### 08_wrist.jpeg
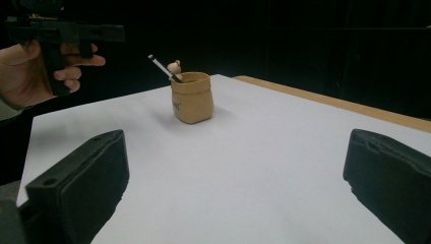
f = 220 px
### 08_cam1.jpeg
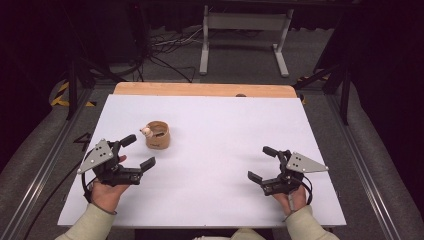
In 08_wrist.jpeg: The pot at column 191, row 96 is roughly 7.1 cm across.
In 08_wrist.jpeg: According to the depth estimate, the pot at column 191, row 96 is 37.8 cm from the camera.
